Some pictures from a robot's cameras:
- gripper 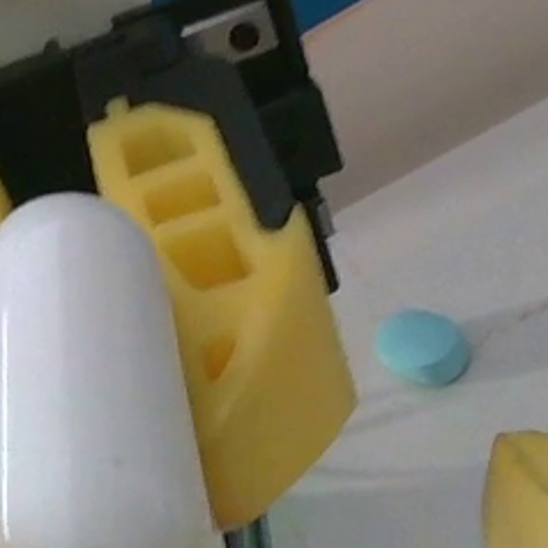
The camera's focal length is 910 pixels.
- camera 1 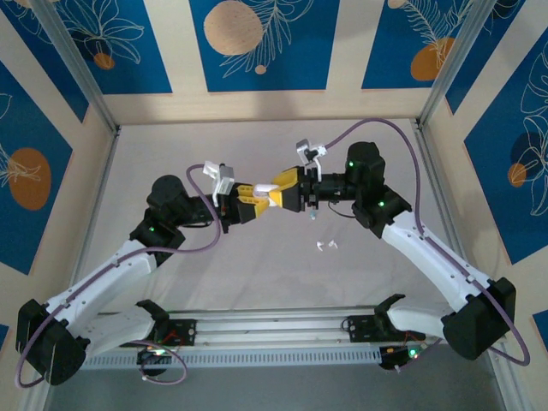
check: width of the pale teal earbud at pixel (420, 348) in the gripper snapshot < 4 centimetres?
no
